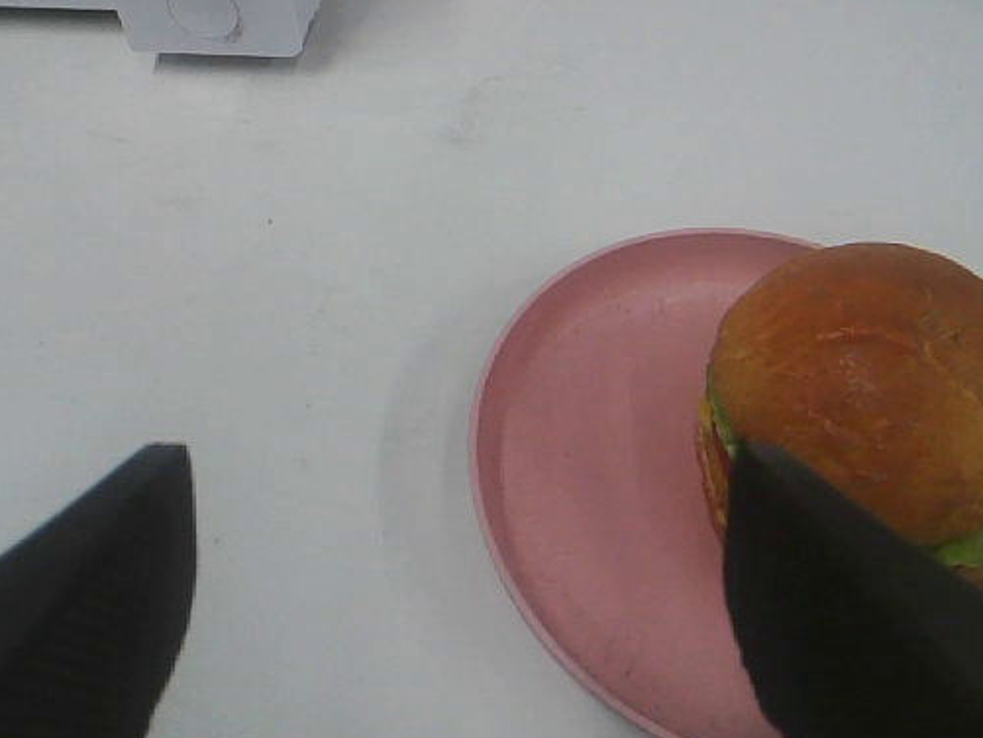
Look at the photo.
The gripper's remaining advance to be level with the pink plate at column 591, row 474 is 8.5 inches.
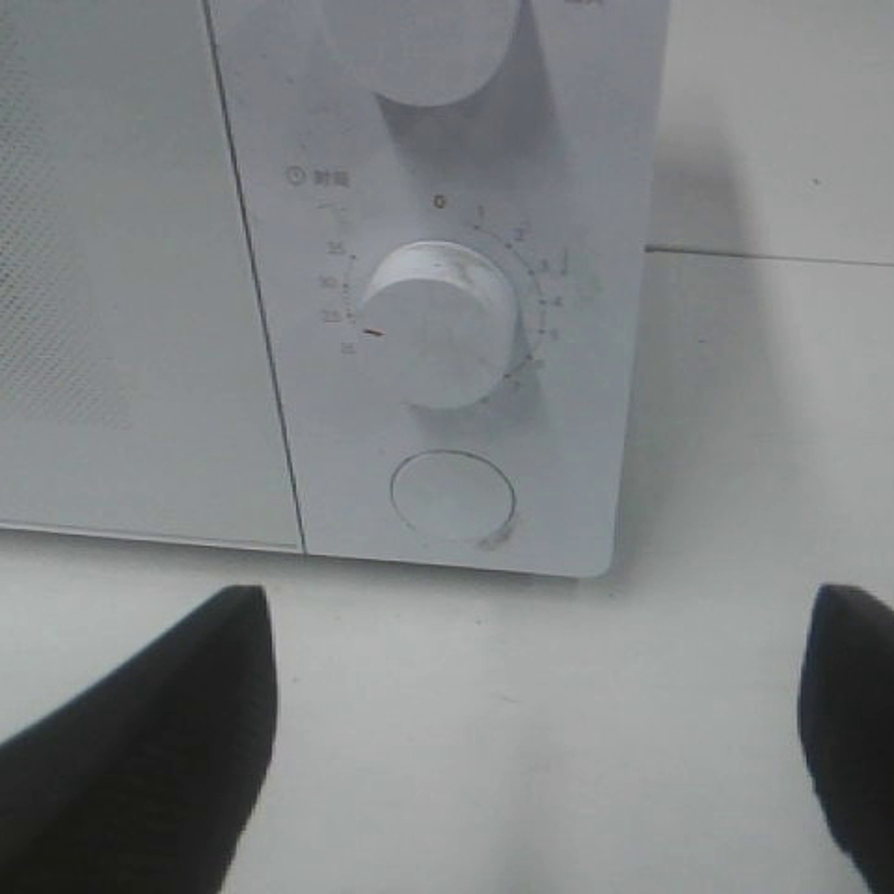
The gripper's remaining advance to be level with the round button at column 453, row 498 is 5.4 inches.
